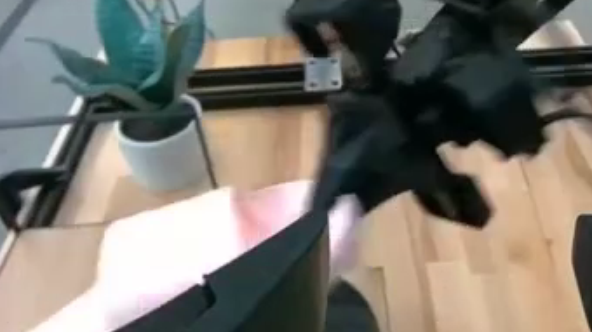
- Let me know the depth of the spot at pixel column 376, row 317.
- Seen from the camera, the spot at pixel column 376, row 317 lies at a depth of 54.7 cm.
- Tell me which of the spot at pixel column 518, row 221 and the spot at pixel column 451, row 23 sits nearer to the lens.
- Comparing the spot at pixel column 518, row 221 and the spot at pixel column 451, row 23, the smaller distance from the camera belongs to the spot at pixel column 451, row 23.
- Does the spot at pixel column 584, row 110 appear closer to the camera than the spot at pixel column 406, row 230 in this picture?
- No.
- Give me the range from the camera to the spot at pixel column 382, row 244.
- Measured from the camera, the spot at pixel column 382, row 244 is 60.7 cm away.
